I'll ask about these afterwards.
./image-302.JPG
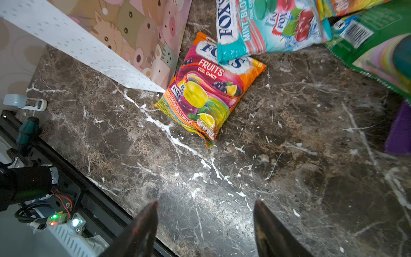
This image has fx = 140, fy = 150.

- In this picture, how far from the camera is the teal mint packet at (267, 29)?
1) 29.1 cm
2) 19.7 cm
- 2) 19.7 cm
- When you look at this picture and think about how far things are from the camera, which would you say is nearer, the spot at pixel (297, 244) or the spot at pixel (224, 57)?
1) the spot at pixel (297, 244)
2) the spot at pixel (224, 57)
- 1) the spot at pixel (297, 244)
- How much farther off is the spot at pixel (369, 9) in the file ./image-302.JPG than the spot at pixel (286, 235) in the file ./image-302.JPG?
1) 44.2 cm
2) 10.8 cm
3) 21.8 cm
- 2) 10.8 cm
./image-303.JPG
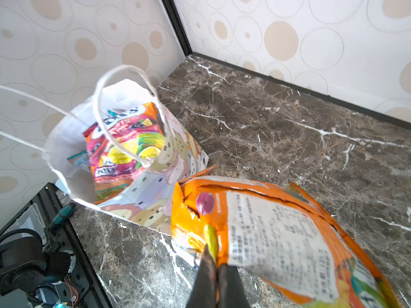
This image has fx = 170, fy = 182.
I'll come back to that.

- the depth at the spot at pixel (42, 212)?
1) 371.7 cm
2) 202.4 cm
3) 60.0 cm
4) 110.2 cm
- 3) 60.0 cm
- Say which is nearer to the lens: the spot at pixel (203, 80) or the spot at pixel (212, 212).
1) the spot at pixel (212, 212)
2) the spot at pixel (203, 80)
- 1) the spot at pixel (212, 212)
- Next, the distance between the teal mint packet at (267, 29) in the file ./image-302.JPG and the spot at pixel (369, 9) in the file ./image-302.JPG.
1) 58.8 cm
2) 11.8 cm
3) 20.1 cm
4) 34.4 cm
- 2) 11.8 cm
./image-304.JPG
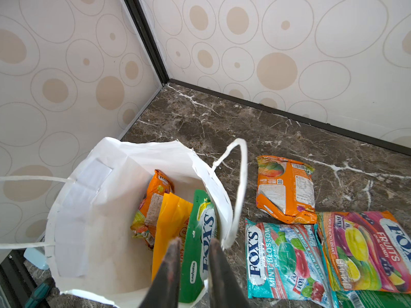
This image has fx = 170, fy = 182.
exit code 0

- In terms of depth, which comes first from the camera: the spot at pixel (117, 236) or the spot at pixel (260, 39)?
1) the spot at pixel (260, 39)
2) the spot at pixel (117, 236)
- 2) the spot at pixel (117, 236)
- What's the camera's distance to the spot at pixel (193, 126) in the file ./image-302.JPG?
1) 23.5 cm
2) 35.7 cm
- 1) 23.5 cm
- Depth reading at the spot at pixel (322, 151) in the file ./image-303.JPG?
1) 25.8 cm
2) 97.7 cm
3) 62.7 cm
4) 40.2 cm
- 4) 40.2 cm
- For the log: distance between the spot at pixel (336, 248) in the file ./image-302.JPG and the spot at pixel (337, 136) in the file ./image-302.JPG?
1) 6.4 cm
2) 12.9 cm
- 2) 12.9 cm
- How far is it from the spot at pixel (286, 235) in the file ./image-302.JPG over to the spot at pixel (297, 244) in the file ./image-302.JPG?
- 0.5 cm.
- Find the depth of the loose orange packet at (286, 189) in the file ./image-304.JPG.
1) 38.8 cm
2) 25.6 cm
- 1) 38.8 cm
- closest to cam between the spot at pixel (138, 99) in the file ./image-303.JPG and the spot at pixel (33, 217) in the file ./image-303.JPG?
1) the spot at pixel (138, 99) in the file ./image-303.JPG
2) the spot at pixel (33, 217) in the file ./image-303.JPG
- 1) the spot at pixel (138, 99) in the file ./image-303.JPG
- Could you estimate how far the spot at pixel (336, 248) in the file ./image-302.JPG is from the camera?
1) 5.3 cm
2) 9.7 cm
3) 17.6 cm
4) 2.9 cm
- 3) 17.6 cm
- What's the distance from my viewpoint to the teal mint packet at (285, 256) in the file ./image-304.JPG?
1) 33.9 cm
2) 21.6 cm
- 1) 33.9 cm
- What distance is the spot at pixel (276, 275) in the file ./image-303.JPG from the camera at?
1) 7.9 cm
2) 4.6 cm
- 1) 7.9 cm
